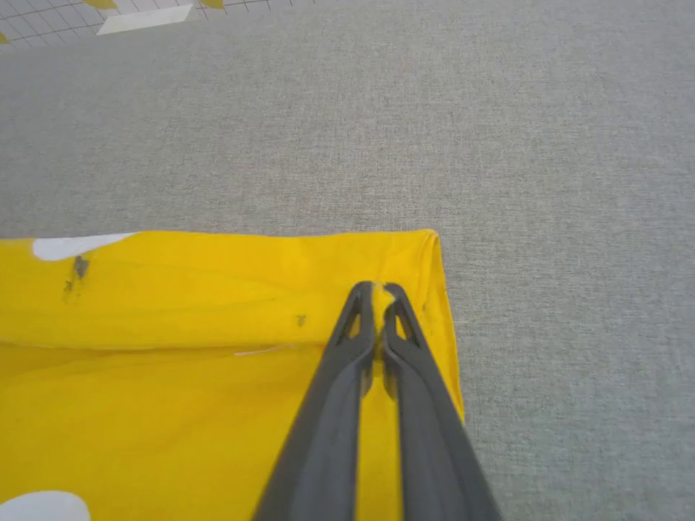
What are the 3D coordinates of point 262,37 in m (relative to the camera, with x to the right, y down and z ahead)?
(-0.065, -0.172, 0.274)

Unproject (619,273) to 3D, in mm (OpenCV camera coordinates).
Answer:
(122, 6, 152)

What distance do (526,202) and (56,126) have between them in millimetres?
314

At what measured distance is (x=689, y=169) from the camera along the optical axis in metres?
0.171

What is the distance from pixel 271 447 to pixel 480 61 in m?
0.247

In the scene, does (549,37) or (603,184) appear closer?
(603,184)

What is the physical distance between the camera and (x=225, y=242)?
0.177m

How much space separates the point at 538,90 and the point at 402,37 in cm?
10.4

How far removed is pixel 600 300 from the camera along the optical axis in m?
0.149

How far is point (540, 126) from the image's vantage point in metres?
0.192

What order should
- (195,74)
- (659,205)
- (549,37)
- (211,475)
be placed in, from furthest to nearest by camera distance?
(195,74) > (549,37) > (659,205) > (211,475)

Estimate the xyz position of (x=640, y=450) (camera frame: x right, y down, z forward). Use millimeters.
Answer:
(110, 72, 126)

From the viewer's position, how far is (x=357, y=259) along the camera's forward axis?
16.2 centimetres

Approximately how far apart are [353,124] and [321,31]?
0.111 meters

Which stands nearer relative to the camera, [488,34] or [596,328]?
[596,328]

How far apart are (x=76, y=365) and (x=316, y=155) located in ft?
0.514

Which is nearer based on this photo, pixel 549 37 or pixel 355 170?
pixel 355 170

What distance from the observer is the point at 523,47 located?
0.227 metres

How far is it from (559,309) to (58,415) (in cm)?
22.5

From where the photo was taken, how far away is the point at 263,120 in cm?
22.4

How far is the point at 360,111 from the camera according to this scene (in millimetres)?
216

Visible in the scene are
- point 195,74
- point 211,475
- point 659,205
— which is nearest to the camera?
point 211,475

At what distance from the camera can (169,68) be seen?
27.0 centimetres
